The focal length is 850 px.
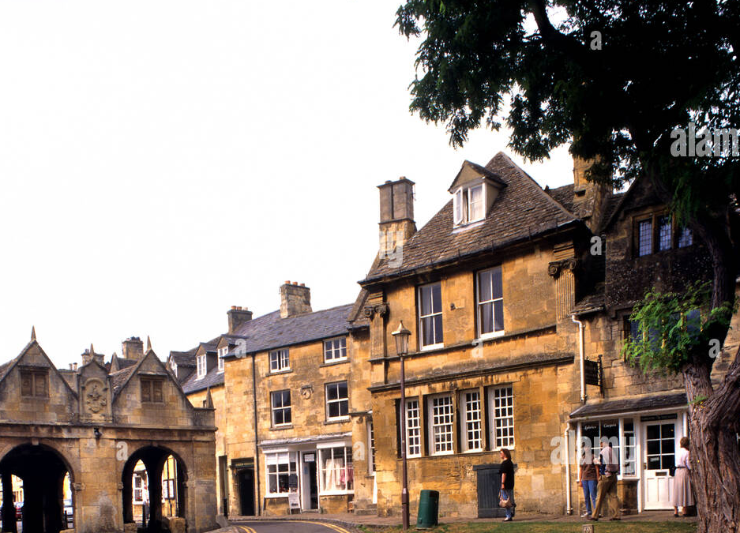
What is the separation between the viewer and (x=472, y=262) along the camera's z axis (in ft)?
92.8

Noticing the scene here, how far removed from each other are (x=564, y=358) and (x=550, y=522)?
576 centimetres

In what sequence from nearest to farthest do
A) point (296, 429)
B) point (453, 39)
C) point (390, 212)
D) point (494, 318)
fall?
1. point (453, 39)
2. point (494, 318)
3. point (390, 212)
4. point (296, 429)

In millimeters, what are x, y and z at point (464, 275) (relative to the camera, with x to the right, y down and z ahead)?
(3194, 324, 28601)

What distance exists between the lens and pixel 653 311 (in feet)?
49.9

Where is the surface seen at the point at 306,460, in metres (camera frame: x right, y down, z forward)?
(-3.24, 9.97, 43.24)

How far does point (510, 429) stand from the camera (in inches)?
1056

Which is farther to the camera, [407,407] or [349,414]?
[349,414]

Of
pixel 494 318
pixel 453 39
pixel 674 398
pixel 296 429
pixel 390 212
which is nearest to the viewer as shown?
pixel 453 39

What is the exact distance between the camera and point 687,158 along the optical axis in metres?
14.6

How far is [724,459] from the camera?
13913mm

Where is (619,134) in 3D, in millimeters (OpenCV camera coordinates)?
(5273, -2783, 18030)

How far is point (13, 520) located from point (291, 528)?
1893cm

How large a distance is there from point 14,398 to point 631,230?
22.7 m

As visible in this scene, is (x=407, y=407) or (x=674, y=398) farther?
(x=407, y=407)

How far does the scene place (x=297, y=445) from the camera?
4322cm

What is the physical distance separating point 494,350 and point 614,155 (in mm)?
10684

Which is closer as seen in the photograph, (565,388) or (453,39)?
(453,39)

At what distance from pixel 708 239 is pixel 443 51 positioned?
6.23 metres

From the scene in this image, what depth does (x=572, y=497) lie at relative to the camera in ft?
80.0

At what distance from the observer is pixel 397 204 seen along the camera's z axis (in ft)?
113

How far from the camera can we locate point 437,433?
28808mm

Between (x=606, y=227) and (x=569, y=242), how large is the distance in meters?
1.15
